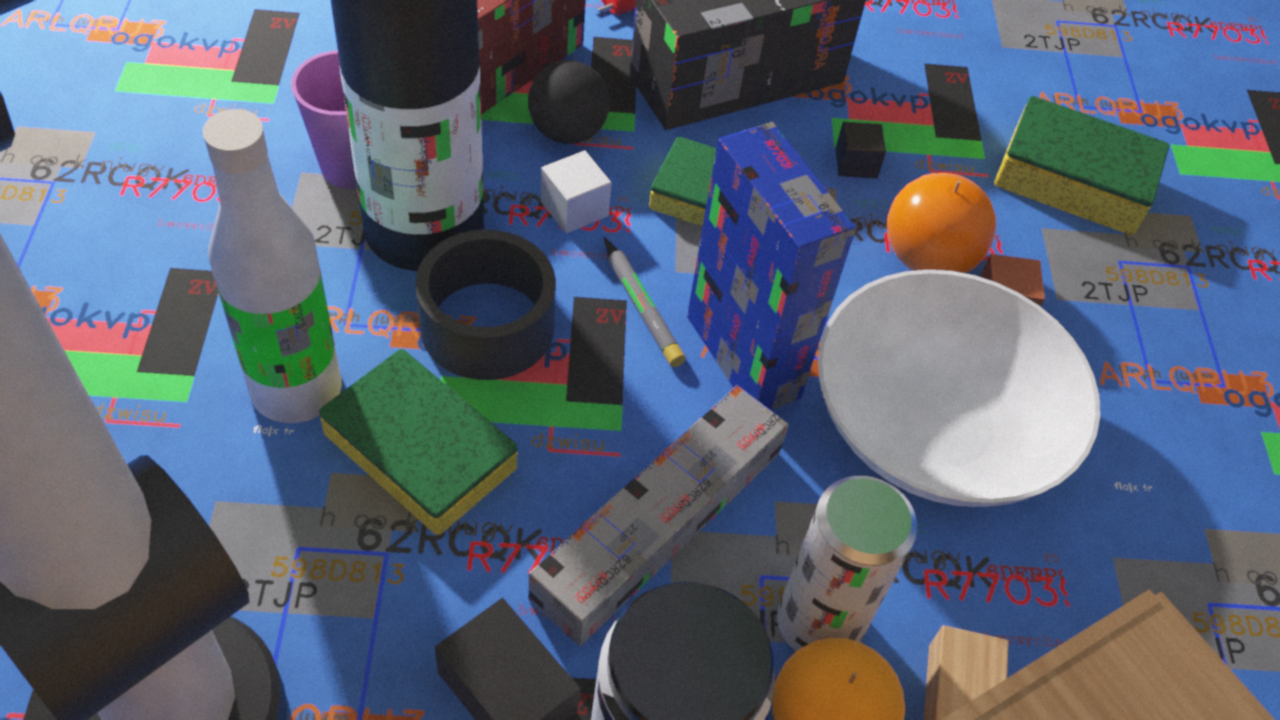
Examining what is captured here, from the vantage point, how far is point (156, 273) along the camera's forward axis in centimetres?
88.4

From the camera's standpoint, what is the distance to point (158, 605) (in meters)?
0.537

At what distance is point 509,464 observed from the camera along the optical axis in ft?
2.618

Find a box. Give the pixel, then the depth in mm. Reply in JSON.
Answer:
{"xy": [766, 265], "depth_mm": 756}

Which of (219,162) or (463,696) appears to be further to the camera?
(463,696)

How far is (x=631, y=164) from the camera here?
0.984 m

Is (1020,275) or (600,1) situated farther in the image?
(600,1)

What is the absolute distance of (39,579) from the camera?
50.2 cm

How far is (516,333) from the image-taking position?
82.0 cm

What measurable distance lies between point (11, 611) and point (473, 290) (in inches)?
17.19

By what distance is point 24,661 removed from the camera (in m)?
0.508

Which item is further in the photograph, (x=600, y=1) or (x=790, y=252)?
(x=600, y=1)

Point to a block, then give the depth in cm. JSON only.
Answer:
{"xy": [505, 670], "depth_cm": 69.3}

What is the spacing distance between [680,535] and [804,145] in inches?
15.20

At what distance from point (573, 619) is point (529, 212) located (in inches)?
13.55

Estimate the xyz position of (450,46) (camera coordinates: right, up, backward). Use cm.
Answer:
(-11.3, 18.8, -75.5)

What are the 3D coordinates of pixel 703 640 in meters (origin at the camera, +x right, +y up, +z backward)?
(0.032, -0.140, -0.629)

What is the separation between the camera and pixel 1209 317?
0.938 m

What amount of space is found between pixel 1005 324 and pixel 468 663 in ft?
1.435
